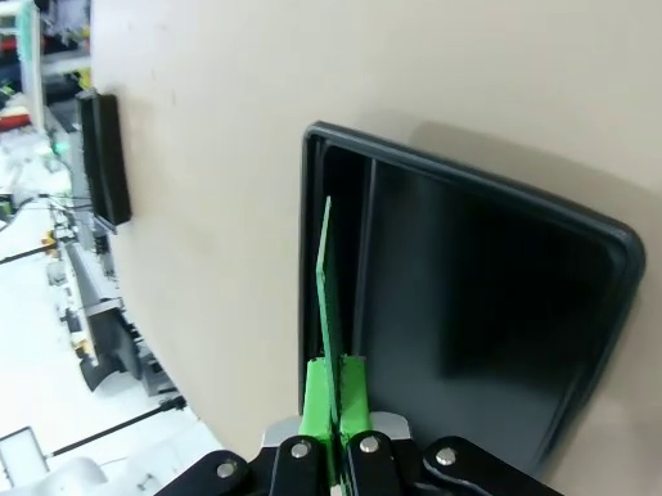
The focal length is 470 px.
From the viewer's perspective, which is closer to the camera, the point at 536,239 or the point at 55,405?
the point at 536,239

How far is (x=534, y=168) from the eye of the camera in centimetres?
14.5

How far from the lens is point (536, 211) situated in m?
0.118

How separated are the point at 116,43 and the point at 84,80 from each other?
3762mm

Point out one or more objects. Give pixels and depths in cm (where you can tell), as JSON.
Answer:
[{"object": "glossy tray", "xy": [489, 323], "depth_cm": 17.3}, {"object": "BCB", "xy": [328, 285]}]

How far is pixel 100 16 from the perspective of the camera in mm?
531

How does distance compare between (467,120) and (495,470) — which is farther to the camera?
(467,120)

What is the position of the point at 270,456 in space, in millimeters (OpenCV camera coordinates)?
(-15, 49, 102)

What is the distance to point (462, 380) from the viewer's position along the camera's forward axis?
19.1 centimetres

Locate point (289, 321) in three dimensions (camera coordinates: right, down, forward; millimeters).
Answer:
(-27, 48, 300)

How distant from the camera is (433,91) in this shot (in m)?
0.170

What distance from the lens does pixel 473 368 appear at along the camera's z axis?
0.605ft

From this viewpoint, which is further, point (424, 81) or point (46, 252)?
point (46, 252)

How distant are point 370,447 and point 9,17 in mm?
3524

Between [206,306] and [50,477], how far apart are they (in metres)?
0.598

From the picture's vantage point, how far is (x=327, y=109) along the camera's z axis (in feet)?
0.727

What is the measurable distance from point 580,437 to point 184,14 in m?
0.374

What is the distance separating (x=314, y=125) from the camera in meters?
0.180
